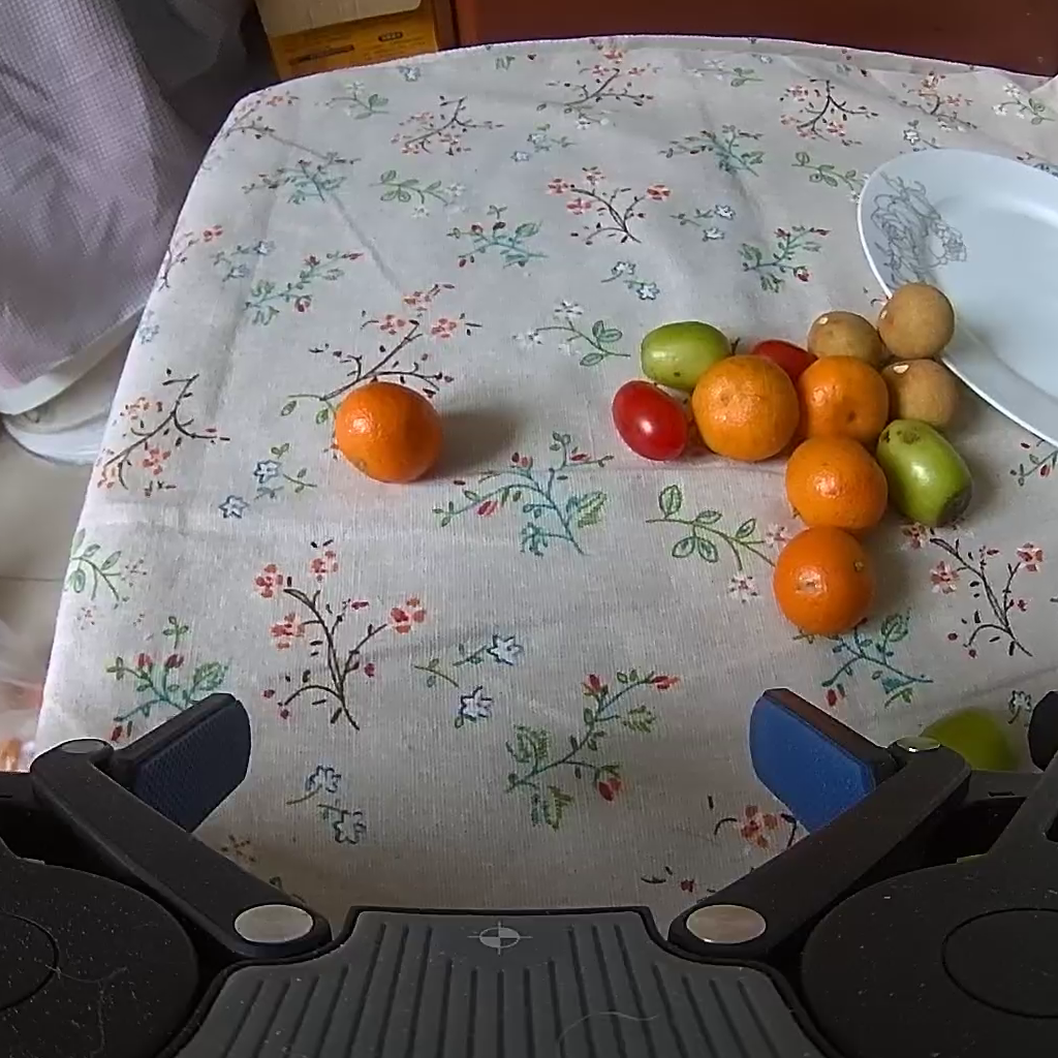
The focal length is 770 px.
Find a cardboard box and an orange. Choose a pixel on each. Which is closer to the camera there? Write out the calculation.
Cardboard box: pixel (336, 2), depth ~ 46.3 cm
Orange: pixel (744, 403), depth ~ 22.7 cm
Compare the depths: 22.7 < 46.3
Closer: orange
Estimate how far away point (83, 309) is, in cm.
53.7
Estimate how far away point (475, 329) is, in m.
0.29
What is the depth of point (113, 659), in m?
0.22
